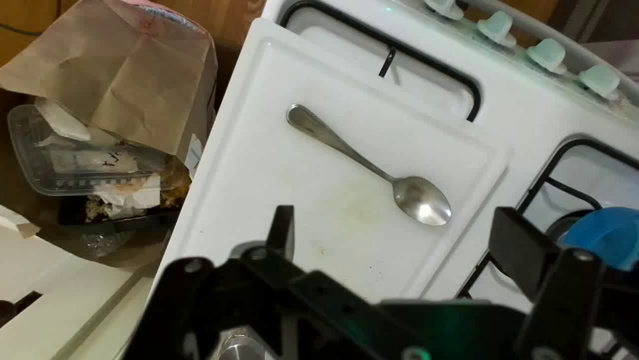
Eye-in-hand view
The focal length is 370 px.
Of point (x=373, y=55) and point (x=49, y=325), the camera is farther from point (x=49, y=325).
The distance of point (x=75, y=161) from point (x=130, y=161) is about 8 cm.
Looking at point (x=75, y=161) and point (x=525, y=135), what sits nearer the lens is point (x=525, y=135).
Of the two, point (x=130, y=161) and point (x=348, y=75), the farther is point (x=130, y=161).
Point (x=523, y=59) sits 40 cm from the camera.
